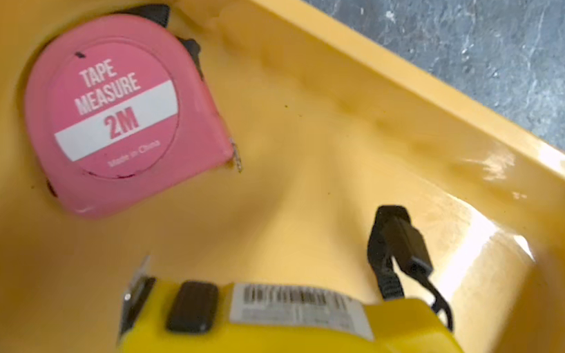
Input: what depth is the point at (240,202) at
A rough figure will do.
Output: approximately 17 cm
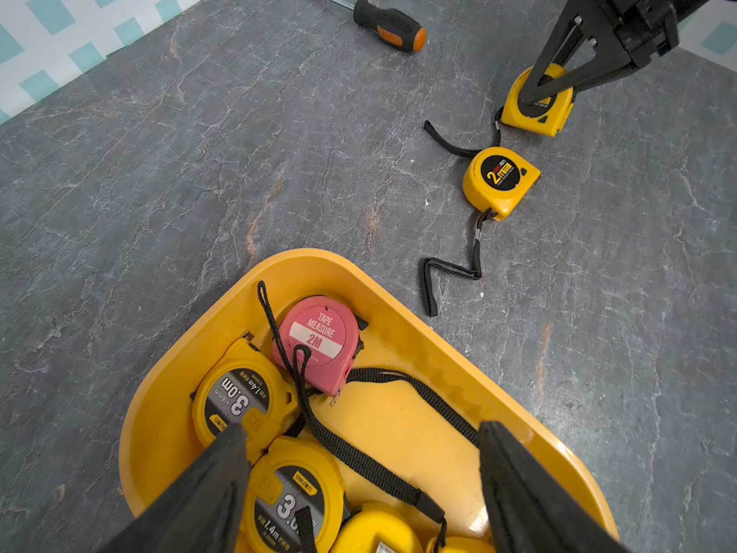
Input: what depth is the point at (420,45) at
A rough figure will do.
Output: approximately 35 cm
